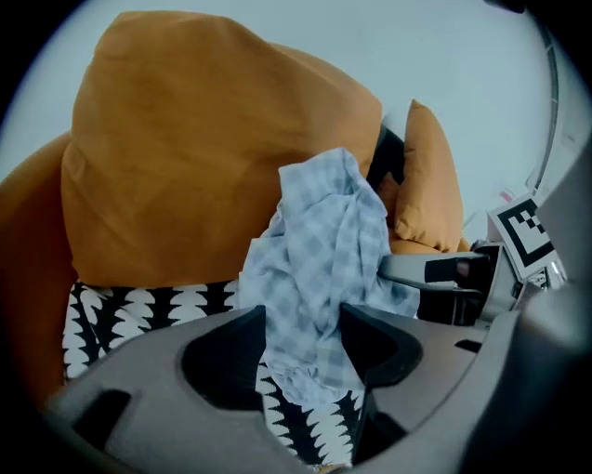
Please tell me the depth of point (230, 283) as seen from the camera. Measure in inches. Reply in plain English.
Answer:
The distance from the camera to point (230, 283) is 6.5 inches.
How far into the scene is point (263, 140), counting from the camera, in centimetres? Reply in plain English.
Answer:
The depth of point (263, 140) is 12.1 centimetres.
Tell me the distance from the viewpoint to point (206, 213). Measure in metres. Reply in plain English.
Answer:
Measured from the camera, point (206, 213) is 0.119 metres away.
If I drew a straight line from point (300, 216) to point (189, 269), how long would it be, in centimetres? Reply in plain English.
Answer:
The actual distance between point (300, 216) and point (189, 269) is close to 12.8 centimetres.
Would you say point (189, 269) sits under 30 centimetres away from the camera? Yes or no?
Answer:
Yes
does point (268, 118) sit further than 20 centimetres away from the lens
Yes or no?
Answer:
No
